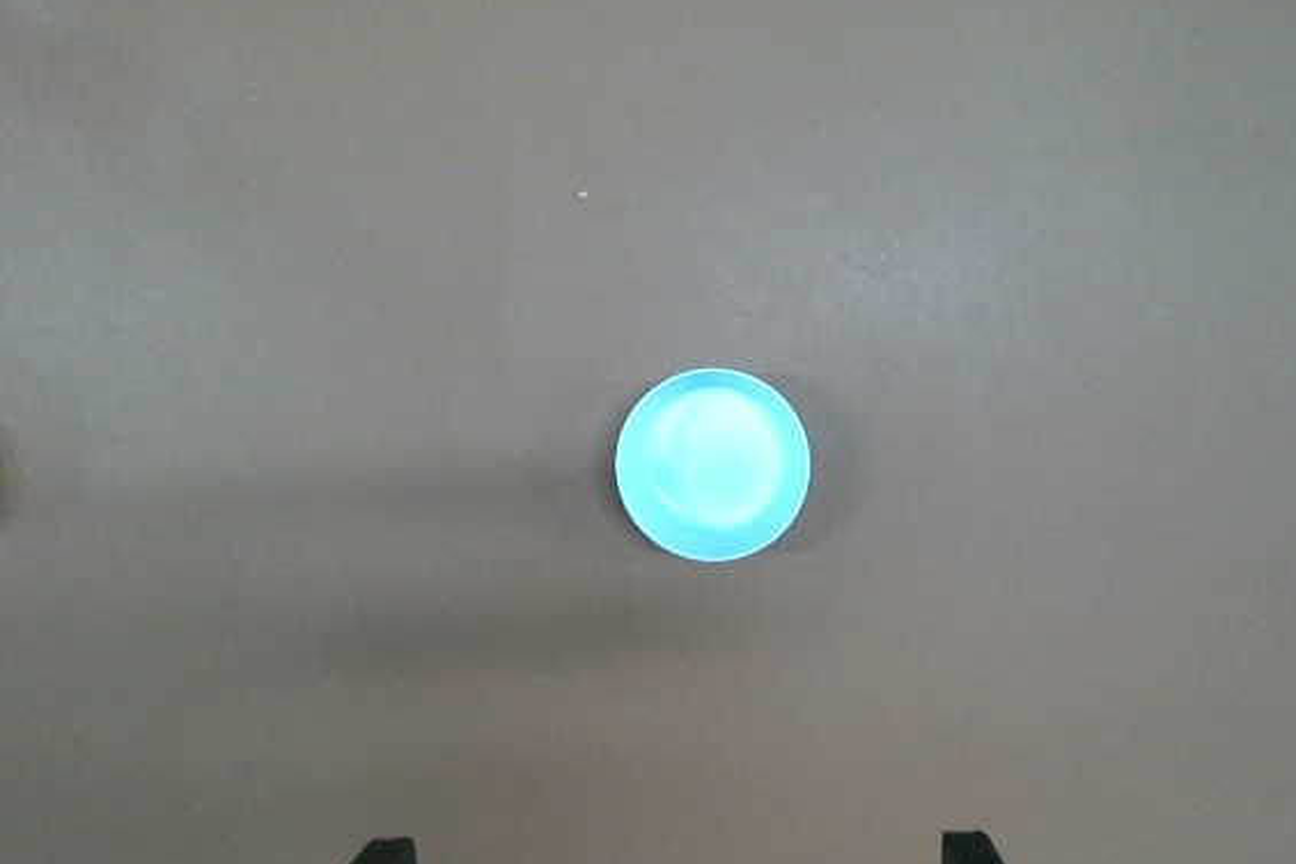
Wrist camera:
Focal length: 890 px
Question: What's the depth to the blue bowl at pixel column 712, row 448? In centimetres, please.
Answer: 58.7 cm

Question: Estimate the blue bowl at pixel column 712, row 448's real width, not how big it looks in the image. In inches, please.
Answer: 4.9 in

